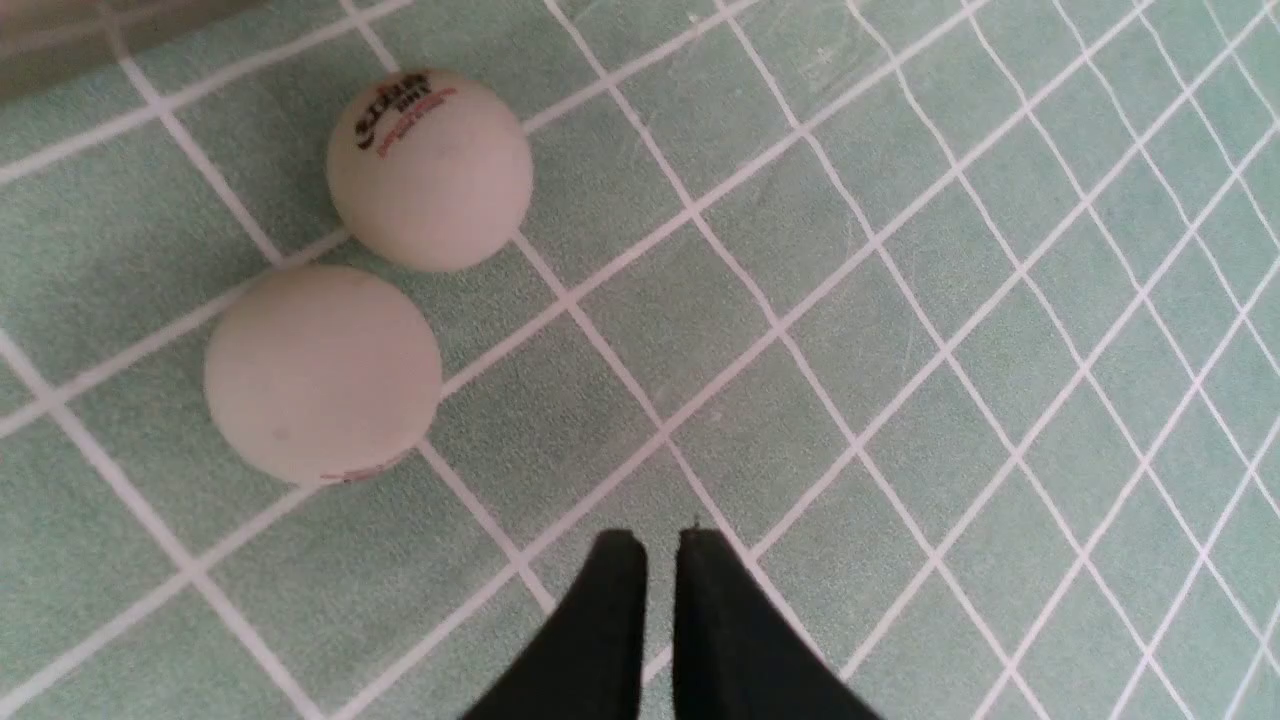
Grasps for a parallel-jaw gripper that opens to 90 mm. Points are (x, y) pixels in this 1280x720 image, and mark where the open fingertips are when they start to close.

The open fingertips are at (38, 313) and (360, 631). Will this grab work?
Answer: No

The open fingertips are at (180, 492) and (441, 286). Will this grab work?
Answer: No

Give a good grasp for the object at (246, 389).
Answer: [[184, 269], [448, 481]]

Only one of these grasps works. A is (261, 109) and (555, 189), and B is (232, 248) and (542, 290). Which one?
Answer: A

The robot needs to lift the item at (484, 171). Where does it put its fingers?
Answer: [[280, 103], [533, 284]]

